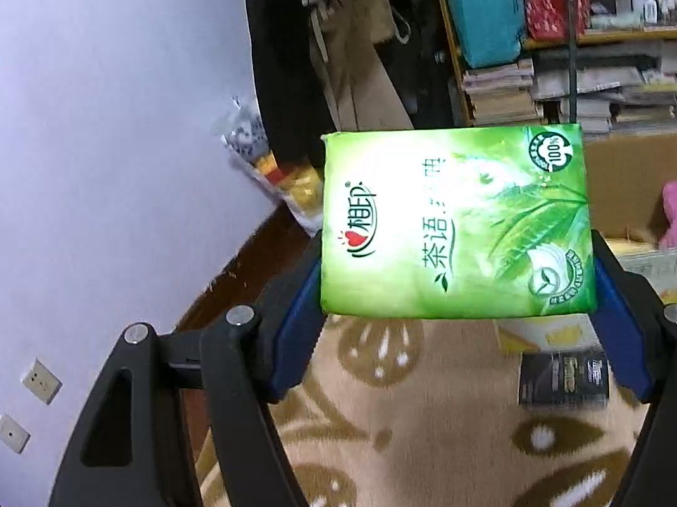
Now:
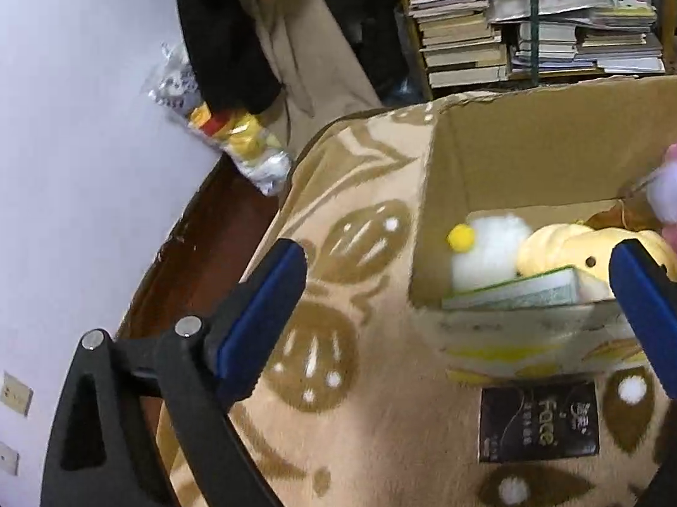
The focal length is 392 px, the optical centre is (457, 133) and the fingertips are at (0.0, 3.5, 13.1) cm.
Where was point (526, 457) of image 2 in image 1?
[554, 401]
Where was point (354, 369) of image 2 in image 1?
[420, 350]
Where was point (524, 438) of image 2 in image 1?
[553, 385]
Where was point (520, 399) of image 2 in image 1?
[550, 358]
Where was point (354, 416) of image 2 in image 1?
[417, 385]
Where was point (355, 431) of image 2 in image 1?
[417, 397]
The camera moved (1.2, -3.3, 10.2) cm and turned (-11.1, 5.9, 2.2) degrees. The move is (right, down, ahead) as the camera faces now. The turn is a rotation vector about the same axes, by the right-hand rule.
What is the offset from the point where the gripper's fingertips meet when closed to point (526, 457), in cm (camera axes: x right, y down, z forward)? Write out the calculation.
Match in image 1: (554, 401)
Lens distortion: too large to triangulate
Depth by eye ≈ 14.6 cm
Right of the camera ≈ 3.5 cm
Down from the camera ≈ 16.5 cm
From the fingertips = (right, down, depth) − fingertips = (3.5, 16.5, 14.6) − (0.0, 3.5, 13.1) = (3.5, 13.0, 1.5) cm
Between the fingers? no
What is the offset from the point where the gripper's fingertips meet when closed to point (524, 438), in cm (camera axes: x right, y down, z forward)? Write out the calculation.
Match in image 1: (553, 385)
Lens distortion: too large to triangulate
Depth by eye ≈ 15.4 cm
Right of the camera ≈ 3.4 cm
Down from the camera ≈ 15.7 cm
From the fingertips = (right, down, depth) − fingertips = (3.4, 15.7, 15.4) − (0.0, 3.5, 13.1) = (3.4, 12.2, 2.3) cm
Between the fingers? no
